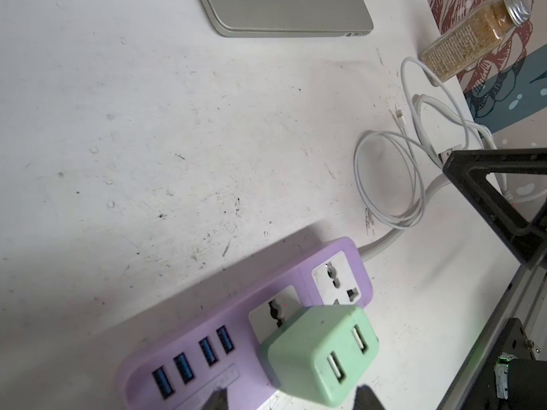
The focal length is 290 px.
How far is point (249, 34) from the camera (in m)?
0.23
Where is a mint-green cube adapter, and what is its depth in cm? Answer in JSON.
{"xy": [305, 350], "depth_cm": 11.9}
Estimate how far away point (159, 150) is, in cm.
17.1
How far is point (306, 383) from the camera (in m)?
0.12
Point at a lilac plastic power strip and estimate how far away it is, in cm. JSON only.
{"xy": [239, 327], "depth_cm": 14.5}
